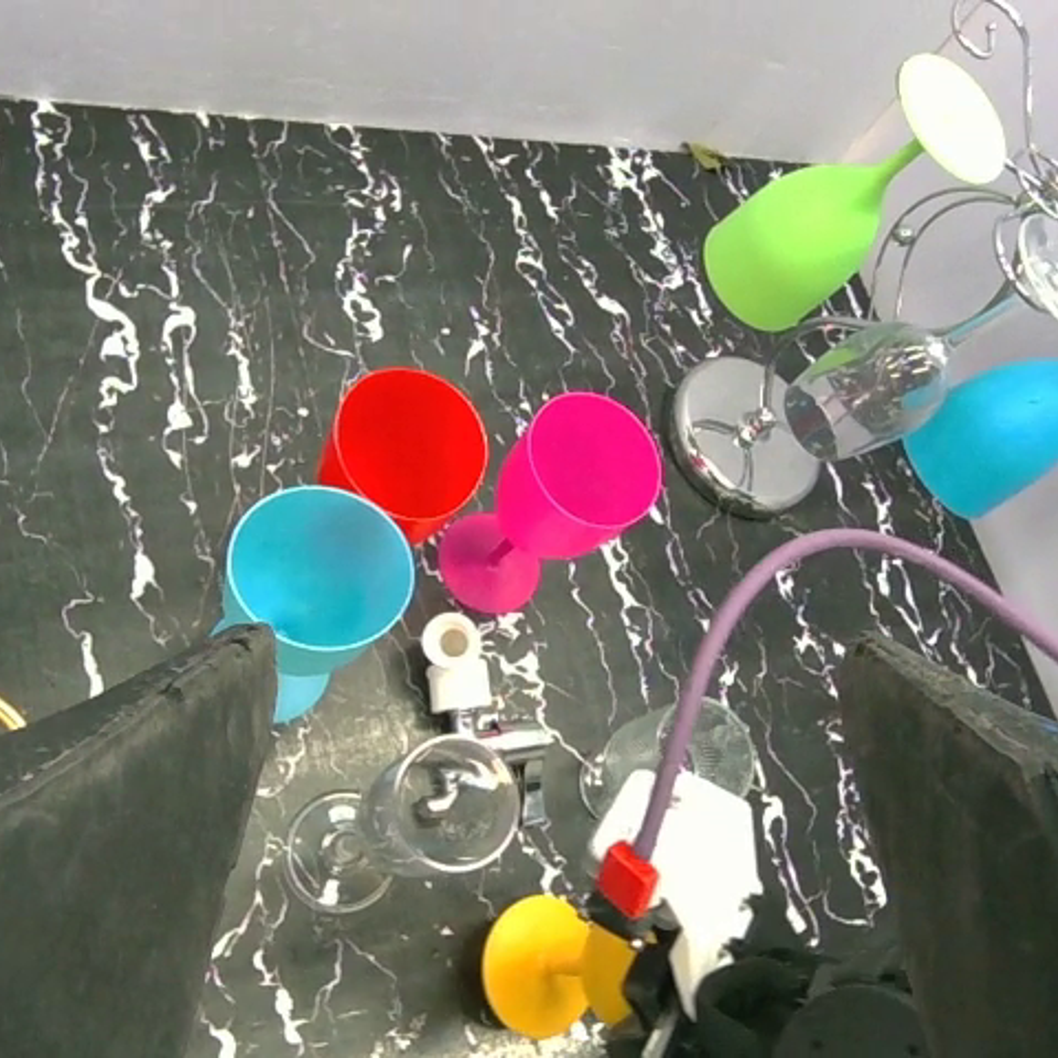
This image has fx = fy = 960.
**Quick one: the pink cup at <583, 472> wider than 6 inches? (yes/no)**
No.

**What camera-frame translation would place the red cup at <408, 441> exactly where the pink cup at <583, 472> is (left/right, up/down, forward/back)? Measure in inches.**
Right: 3.9 inches, down: 0.6 inches and forward: 1.8 inches.

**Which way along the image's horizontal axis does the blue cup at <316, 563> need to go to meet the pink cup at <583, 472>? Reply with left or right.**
Right.

